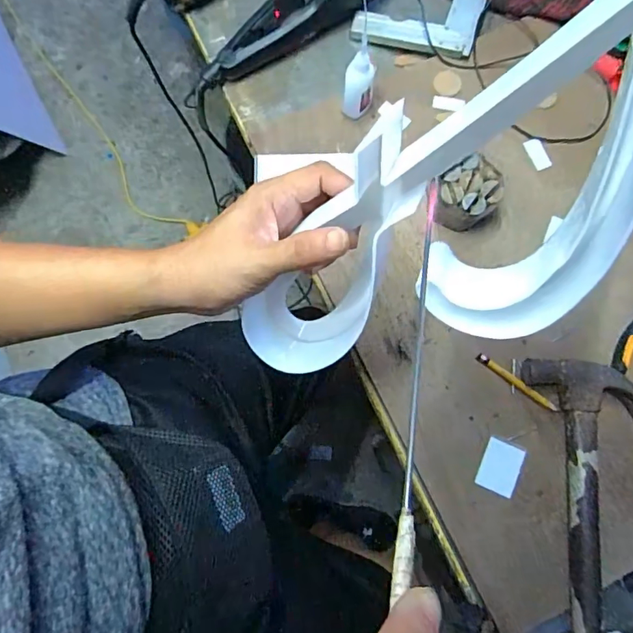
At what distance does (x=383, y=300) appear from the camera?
20.79 inches

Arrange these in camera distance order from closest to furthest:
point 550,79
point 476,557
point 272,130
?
point 550,79 < point 476,557 < point 272,130

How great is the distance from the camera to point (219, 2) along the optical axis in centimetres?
62.5

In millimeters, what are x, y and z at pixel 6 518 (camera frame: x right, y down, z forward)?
(-166, 108, 260)

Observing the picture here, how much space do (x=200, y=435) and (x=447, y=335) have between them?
270mm

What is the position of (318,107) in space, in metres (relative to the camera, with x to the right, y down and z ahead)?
(0.003, -0.258, 0.591)

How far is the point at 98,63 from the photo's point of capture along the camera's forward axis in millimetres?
1435

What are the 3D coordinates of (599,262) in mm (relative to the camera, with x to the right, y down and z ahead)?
(150, -29, 251)

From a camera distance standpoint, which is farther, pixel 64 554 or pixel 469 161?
pixel 469 161

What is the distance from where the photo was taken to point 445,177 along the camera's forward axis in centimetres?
49.9

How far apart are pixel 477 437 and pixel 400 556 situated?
370 millimetres

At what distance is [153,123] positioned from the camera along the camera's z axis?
139.5 cm

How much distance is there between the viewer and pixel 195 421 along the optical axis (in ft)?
1.488

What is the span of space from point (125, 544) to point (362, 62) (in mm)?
491

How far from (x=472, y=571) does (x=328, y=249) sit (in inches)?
14.61

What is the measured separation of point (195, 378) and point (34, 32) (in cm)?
145.5

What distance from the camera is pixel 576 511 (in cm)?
45.7

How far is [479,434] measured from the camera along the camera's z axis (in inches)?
19.51

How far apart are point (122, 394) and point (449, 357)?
0.327 meters

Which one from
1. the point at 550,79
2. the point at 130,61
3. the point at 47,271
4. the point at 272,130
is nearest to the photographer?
the point at 550,79

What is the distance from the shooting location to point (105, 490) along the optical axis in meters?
0.329

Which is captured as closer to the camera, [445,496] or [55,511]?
[55,511]
